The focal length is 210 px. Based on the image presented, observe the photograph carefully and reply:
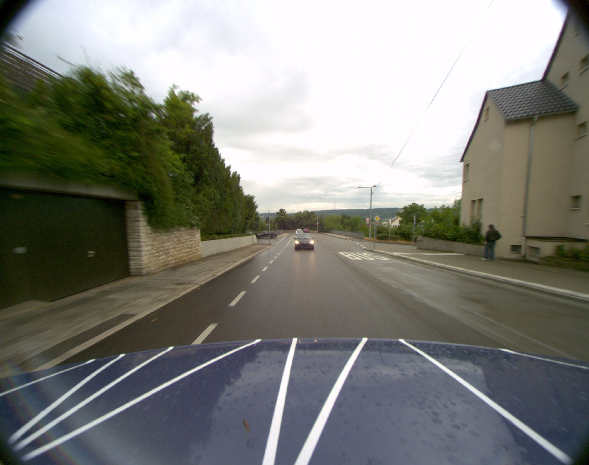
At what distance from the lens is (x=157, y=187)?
7.00 m

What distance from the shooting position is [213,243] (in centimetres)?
1348

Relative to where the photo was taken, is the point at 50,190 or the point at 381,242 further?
the point at 381,242

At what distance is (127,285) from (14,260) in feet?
8.19

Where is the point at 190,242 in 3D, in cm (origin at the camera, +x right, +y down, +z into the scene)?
(-525, 39, 1037)

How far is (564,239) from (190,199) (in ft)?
60.3

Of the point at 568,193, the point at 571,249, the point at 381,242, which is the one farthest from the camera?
the point at 381,242

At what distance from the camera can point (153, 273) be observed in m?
7.62

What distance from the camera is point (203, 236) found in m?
13.2

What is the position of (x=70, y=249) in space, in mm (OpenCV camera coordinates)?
(-5725, 376, 5268)

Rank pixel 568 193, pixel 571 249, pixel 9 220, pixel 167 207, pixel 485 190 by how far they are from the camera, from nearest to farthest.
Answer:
pixel 9 220 → pixel 167 207 → pixel 571 249 → pixel 568 193 → pixel 485 190

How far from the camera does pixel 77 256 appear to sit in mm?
5465

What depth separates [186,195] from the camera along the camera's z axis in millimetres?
10460

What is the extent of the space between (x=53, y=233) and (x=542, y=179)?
18.5 m

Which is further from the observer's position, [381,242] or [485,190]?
[381,242]

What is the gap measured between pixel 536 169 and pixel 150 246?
1748 cm

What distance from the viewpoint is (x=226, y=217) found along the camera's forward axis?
53.5 ft

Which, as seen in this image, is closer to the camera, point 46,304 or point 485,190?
point 46,304

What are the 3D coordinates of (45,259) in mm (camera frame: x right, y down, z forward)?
(-5751, 577, 4746)

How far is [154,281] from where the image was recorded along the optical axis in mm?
7025

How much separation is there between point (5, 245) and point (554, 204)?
748 inches

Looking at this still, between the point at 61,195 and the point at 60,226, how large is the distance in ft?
2.89

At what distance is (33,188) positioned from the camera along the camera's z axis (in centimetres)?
423
